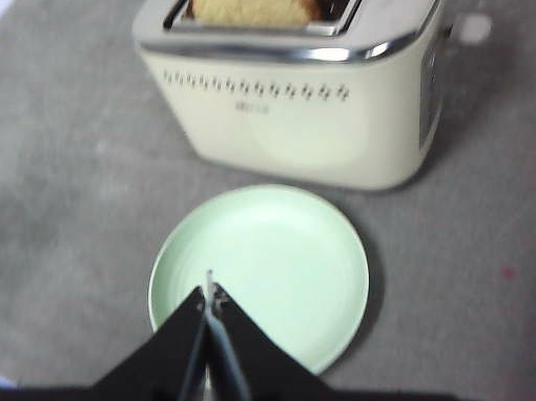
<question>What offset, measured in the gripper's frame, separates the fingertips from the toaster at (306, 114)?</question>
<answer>Right 0.078 m, up 0.004 m, forward 0.261 m.</answer>
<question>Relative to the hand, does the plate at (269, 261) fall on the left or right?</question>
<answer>Right.</answer>
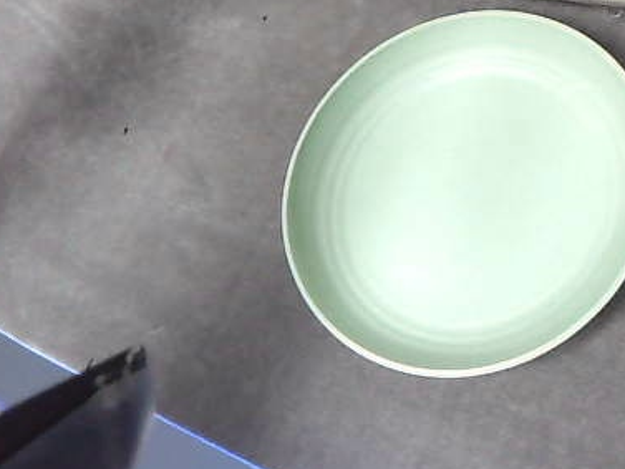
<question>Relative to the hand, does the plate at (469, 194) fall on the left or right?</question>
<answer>Right.</answer>
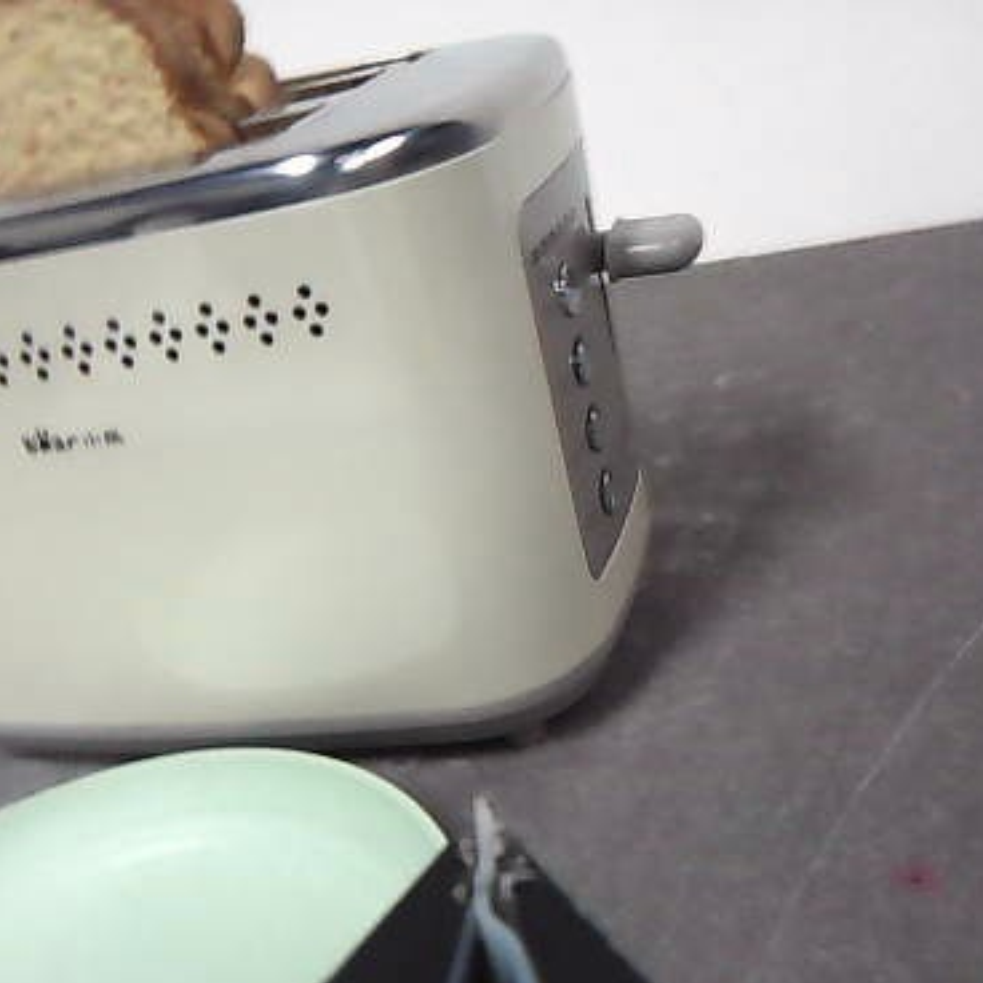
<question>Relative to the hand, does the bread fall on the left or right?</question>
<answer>Left.</answer>
